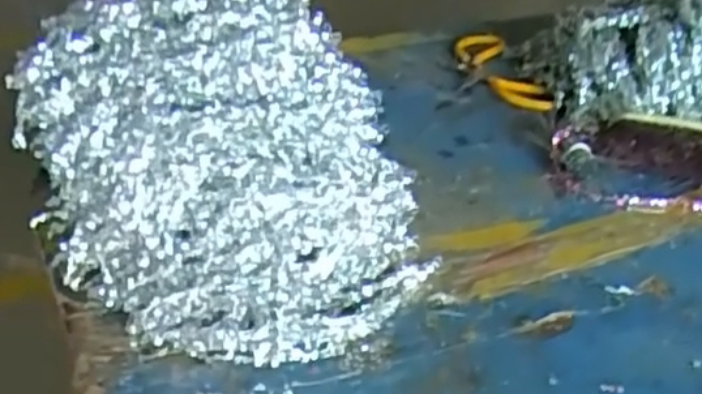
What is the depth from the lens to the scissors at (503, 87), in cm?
88.5
